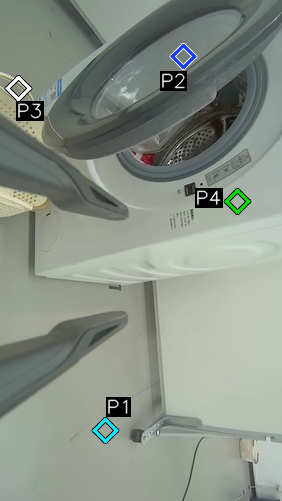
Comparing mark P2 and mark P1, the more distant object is mark P1.
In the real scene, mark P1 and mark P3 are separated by 1.04 metres, point to point.
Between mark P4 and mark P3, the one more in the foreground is mark P4.
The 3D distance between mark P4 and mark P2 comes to 0.37 metres.
